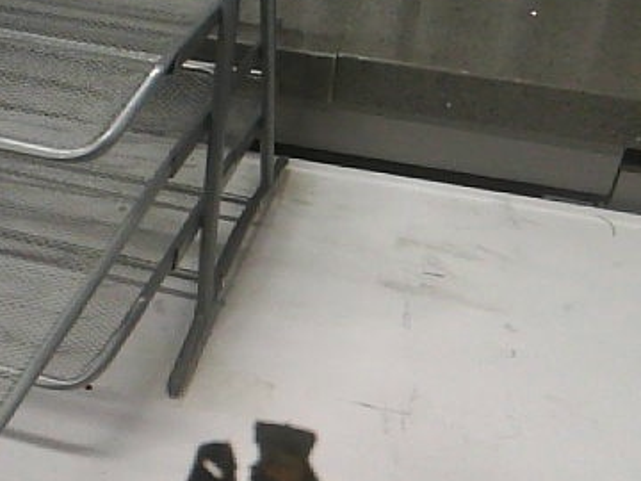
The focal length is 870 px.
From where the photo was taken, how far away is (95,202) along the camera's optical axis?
62.7cm

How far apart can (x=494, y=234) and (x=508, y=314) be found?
0.09 m

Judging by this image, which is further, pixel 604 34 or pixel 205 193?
pixel 604 34

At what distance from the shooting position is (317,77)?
67.5 centimetres

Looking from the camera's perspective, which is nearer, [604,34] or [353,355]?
[353,355]

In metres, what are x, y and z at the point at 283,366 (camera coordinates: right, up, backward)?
(-0.021, -0.074, -0.512)

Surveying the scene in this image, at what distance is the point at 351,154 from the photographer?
71.5cm

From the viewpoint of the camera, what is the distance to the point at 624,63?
0.70 metres

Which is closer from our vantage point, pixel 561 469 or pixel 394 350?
pixel 561 469

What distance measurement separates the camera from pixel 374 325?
0.56 m

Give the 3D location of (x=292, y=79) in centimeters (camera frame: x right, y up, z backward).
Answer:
(-2.2, 12.4, -68.0)

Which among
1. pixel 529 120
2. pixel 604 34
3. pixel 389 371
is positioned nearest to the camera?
pixel 389 371

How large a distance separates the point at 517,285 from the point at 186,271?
8.83 inches

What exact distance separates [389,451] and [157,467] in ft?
0.40

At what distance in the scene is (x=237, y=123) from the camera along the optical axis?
0.60 metres

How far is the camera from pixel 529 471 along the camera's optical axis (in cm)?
46.6

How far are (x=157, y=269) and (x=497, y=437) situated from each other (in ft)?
0.67

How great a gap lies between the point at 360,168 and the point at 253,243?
0.488 feet

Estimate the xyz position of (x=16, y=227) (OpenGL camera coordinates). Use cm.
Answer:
(-20.9, 0.9, -59.0)

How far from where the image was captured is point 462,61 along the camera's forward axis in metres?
0.68

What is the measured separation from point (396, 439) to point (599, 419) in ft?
0.39

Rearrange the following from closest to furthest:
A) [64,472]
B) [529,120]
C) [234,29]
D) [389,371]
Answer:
[64,472], [234,29], [389,371], [529,120]

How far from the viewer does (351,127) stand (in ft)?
2.30
